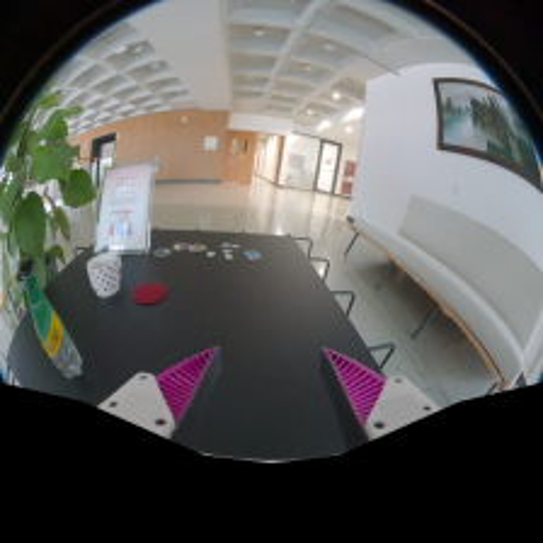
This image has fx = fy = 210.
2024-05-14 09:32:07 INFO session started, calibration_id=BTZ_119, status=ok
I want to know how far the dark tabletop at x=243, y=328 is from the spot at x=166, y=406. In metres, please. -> 0.346 metres.
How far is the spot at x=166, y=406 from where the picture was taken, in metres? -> 0.070 metres.
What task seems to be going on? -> Probably moving items on a table
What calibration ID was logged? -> The logged calibration ID is BTZ_119.
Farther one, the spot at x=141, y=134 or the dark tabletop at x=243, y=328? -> The spot at x=141, y=134.
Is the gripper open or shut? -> Open
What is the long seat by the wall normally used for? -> Sitting or waiting
